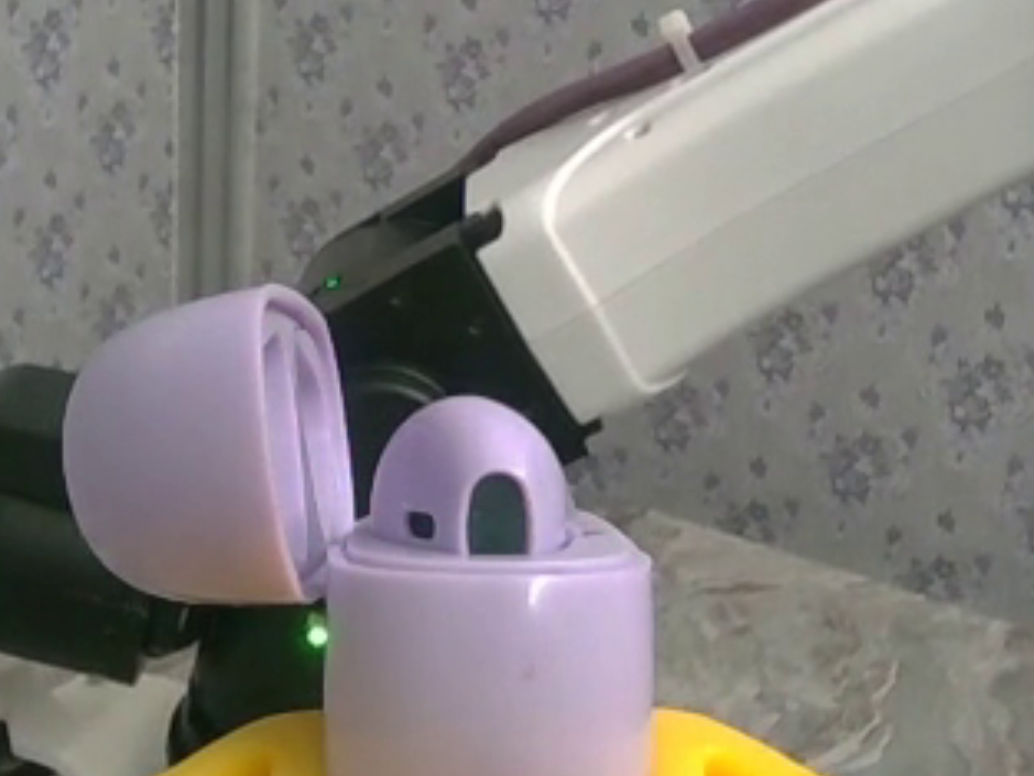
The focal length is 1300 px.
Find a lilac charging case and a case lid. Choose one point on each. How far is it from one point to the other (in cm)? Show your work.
Lilac charging case: pixel (487, 698), depth ≈ 7.1 cm
Case lid: pixel (206, 457), depth ≈ 7.9 cm
Offset in the image plane ≈ 2.1 cm
Depth offset = 7.9 − 7.1 = 0.8 cm
Distance = √(offset in the image plane² + depth offset²) = √(2.1² + 0.8²) = 2.2 cm
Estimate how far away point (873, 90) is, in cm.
26.7
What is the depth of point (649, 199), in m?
0.273
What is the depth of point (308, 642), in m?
0.312
